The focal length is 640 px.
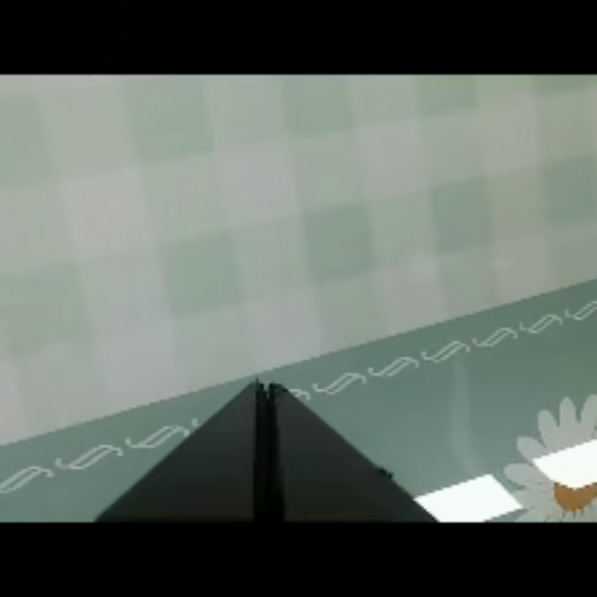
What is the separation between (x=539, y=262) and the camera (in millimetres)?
397

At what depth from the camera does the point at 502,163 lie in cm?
37.8

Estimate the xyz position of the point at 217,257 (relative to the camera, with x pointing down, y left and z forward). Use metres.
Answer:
(-0.027, 0.032, 0.332)

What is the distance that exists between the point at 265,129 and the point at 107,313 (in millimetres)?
124

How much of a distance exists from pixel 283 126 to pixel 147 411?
0.164 m

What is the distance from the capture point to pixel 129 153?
31.2 centimetres

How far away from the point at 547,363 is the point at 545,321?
0.092 ft

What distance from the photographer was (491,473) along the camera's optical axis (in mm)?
403

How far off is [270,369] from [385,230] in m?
0.101

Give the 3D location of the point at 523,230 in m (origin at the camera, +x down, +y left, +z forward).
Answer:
(-0.048, -0.149, 0.390)

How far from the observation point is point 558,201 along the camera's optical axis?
0.395 m

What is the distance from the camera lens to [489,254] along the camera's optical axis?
1.259 ft

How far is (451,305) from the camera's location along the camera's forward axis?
1.248 ft

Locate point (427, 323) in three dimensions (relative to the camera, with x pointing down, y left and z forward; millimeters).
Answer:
(9, -88, 377)

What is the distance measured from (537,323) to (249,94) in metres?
0.227

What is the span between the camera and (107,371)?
322 mm

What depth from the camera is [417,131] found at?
0.358m

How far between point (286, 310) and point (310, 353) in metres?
0.028
